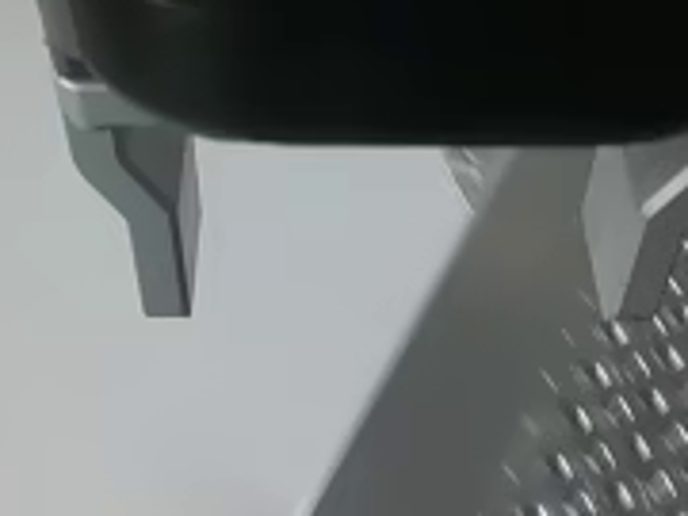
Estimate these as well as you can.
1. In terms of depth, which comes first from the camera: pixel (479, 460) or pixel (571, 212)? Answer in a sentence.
Out of pixel (479, 460) and pixel (571, 212), closest to the camera is pixel (479, 460).
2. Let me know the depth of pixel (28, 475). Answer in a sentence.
The z-distance from the camera to pixel (28, 475) is 346 millimeters.
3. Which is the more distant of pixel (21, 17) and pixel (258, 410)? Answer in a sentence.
Between pixel (258, 410) and pixel (21, 17), the one that lies farther from the camera is pixel (21, 17).
